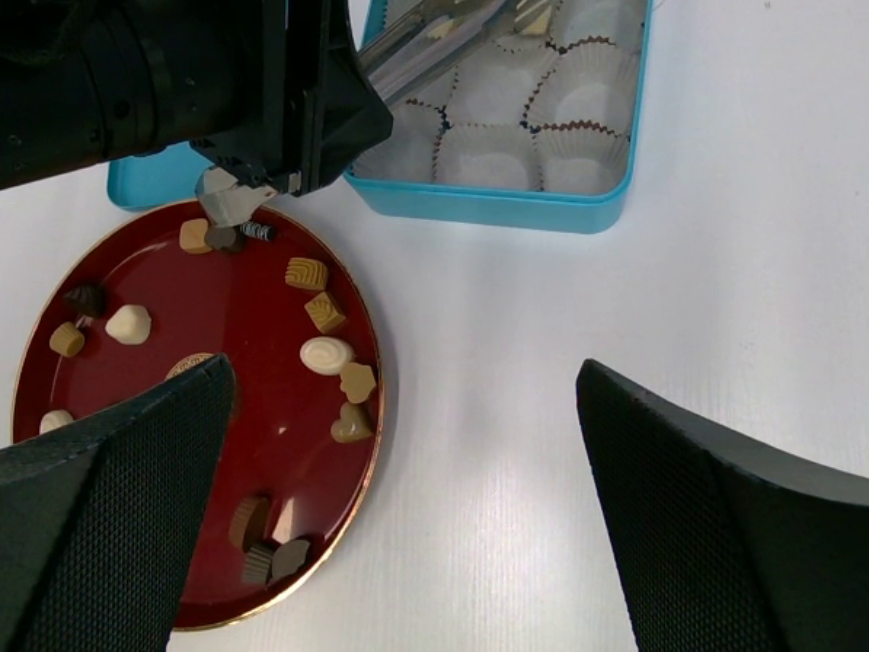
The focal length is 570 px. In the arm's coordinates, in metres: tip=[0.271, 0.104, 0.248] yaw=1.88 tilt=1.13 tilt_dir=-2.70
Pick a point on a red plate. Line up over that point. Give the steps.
Red plate: at (214, 301)
Going straight down, the gripper lands at: (506, 414)
Gap right in the image ~ -0.219 m
Gap up in the image ~ 0.086 m
Image right, in the arm's axes = (cos(yaw), sin(yaw)) = (cos(1.88), sin(1.88)) = (-0.304, 0.953)
Image up, in the arm's axes = (-sin(yaw), cos(yaw)) = (-0.953, -0.304)
Move = gap right * image right + gap up * image up = -0.219 * (-0.304, 0.953) + 0.086 * (-0.953, -0.304) = (-0.015, -0.235) m
Target = tip + move = (0.271, 0.104) + (-0.015, -0.235) = (0.256, -0.131) m
Length of the move = sqrt((-0.015)**2 + (-0.235)**2) = 0.235 m
Lined up to begin with (within 0.02 m)? 0.235 >= 0.02, so no
